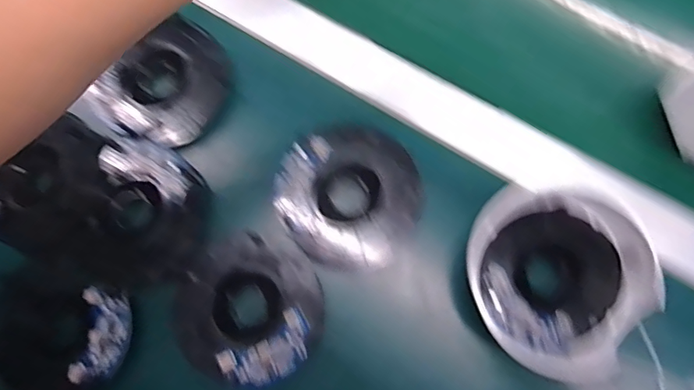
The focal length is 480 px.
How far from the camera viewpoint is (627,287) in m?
0.323

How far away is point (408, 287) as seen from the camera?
14.22 inches

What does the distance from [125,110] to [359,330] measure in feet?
0.792

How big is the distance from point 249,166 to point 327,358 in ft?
0.570

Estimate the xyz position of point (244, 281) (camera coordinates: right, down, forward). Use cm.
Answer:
(-7.3, 6.2, 34.0)

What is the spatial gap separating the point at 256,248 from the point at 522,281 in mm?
188

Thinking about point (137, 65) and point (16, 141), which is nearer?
point (16, 141)

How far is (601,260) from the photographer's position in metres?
0.335

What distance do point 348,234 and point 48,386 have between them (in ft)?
0.756

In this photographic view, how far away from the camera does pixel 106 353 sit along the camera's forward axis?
0.319 meters

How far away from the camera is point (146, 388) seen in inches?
13.13

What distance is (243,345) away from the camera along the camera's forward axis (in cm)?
32.1

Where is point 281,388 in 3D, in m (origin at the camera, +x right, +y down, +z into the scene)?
(-0.049, 0.145, 0.356)

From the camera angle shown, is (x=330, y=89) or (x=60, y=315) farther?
(x=330, y=89)

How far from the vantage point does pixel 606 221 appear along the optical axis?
0.331 meters

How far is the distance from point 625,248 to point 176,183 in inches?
12.20

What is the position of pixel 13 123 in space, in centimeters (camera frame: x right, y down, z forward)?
(-14.2, -3.0, 20.3)

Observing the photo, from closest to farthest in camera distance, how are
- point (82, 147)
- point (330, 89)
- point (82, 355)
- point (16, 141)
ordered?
point (16, 141), point (82, 355), point (82, 147), point (330, 89)

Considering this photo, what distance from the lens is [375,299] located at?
1.194 feet

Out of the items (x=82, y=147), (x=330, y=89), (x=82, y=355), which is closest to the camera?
(x=82, y=355)

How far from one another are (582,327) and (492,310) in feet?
0.215

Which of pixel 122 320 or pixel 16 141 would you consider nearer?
pixel 16 141

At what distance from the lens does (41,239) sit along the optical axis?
0.345 meters
